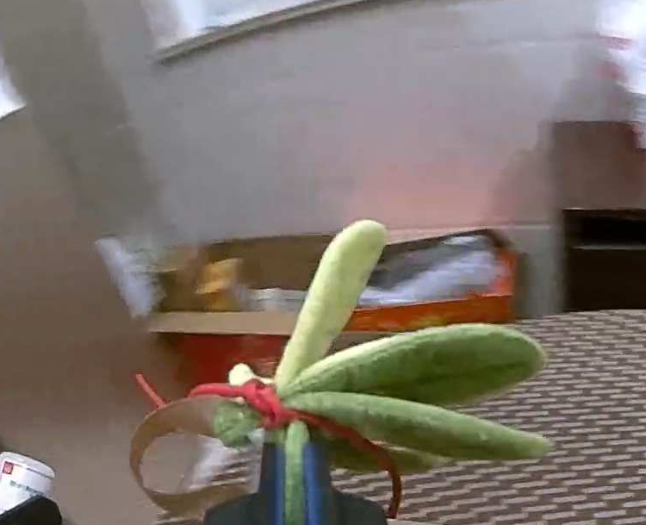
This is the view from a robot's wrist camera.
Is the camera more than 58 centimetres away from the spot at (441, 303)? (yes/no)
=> yes
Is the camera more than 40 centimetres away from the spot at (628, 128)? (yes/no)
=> yes
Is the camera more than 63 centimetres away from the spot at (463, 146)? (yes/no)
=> yes
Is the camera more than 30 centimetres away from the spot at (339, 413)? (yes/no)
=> no
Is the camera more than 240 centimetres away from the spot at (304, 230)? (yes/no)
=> no
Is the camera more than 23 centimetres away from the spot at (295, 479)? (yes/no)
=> no
